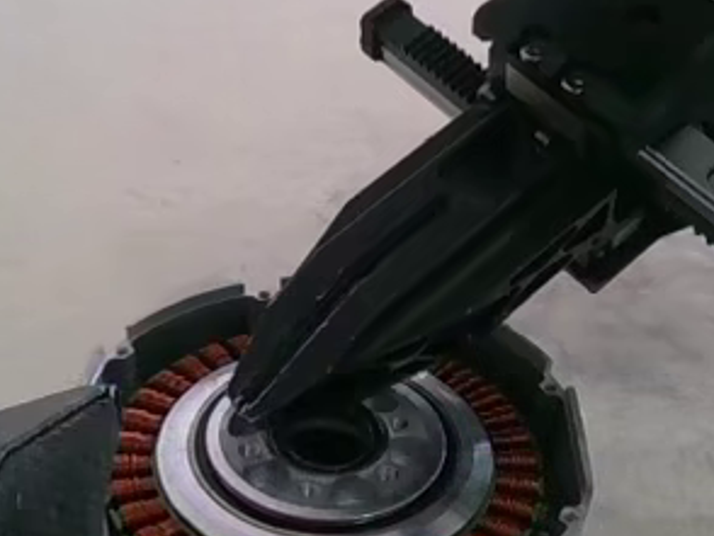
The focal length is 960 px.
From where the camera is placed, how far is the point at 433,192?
0.165m

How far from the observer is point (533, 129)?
0.545 ft

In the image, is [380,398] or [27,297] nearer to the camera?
[380,398]

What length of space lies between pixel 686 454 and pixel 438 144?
8.9cm

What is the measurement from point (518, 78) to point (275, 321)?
5.8cm

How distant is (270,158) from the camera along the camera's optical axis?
31.7 cm

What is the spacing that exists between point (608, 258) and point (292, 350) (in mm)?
64

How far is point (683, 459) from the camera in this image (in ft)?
0.657

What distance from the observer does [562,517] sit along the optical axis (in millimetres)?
153

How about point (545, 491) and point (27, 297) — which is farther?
point (27, 297)

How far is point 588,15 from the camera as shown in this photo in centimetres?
15.9

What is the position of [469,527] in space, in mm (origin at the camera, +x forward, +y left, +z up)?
(154, -18, -43)

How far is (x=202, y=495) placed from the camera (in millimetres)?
152

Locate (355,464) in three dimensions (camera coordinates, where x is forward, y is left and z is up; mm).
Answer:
(159, 0, -33)

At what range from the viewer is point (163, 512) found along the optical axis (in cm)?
15.0

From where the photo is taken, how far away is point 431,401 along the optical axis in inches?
6.75

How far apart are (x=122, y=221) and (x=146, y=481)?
13.0cm

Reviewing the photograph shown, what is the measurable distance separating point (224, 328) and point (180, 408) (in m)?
0.026

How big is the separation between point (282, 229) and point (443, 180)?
0.116 meters

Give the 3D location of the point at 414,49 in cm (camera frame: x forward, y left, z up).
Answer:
(20.6, -1.2, 4.6)

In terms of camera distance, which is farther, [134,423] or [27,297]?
[27,297]
